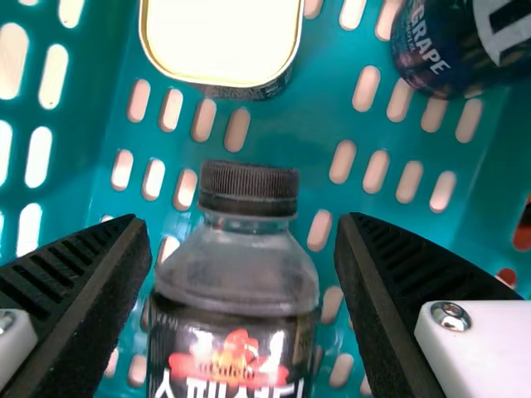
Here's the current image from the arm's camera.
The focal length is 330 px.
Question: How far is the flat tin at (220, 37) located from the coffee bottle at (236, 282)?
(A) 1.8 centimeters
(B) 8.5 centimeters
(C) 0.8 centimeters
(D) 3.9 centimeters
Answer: (B)

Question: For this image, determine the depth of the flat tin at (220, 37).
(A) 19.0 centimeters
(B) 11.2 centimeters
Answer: (B)

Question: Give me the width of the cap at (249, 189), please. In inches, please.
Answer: 0.7 inches

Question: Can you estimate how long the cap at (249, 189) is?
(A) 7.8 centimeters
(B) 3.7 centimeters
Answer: (B)

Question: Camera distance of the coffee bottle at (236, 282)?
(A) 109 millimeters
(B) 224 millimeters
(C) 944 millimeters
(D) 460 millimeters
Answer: (A)

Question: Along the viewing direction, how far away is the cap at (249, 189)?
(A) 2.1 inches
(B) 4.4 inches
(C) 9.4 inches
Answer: (B)

